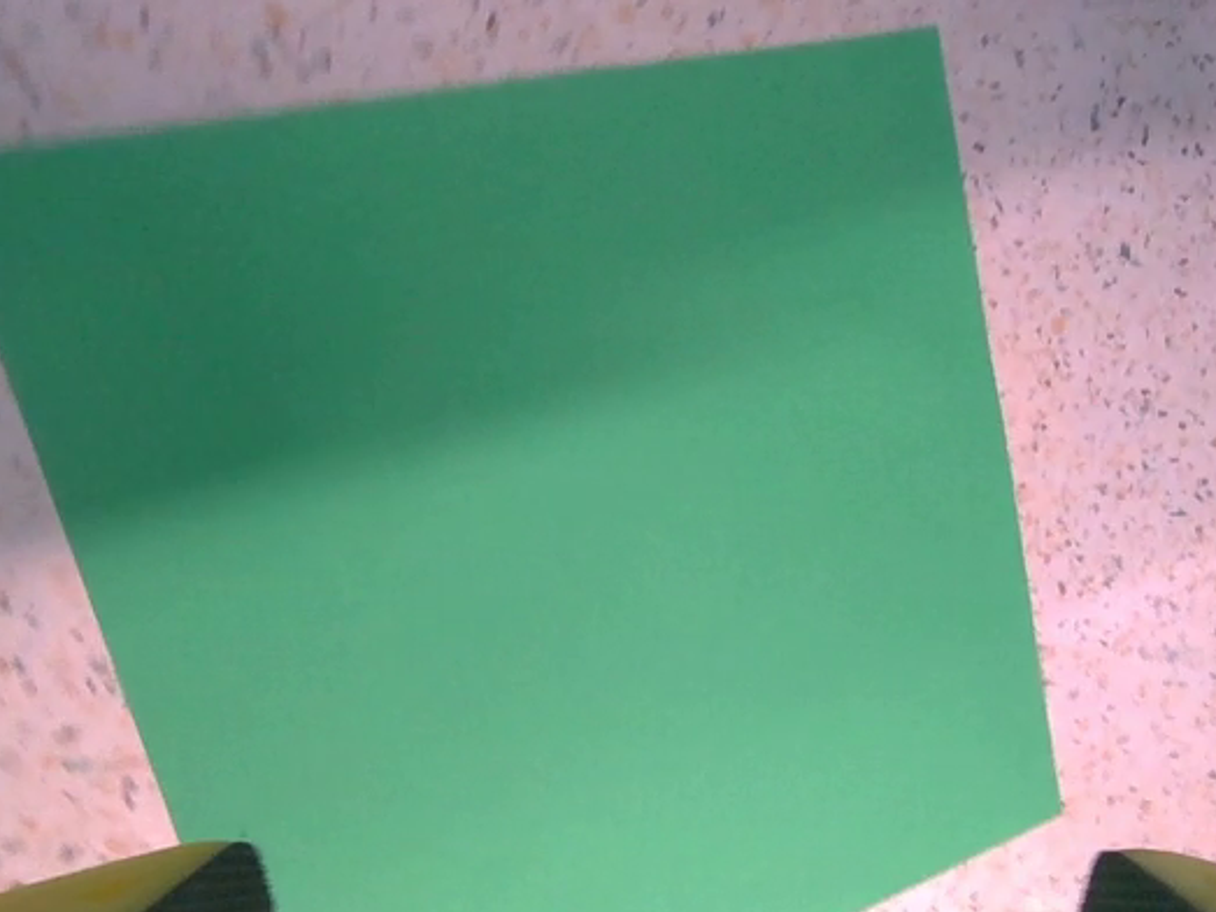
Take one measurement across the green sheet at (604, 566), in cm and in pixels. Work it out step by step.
Real span ≈ 19.0 cm
Endpoints: (113, 647), (1013, 500)
Span in pixels = √((1013 − 113)² + (647 − 500)²) = 912 px
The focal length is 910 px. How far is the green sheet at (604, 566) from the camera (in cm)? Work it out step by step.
Depth = focal length × real span / span in pixels = 910 × 19.0 / 912 = 19.0 cm
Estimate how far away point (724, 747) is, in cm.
19.5
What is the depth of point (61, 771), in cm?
15.2
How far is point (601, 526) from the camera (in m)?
0.18
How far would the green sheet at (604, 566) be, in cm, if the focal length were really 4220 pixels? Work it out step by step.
Depth = focal length × real span / span in pixels = 4220 × 19.0 / 912 = 87.9 cm
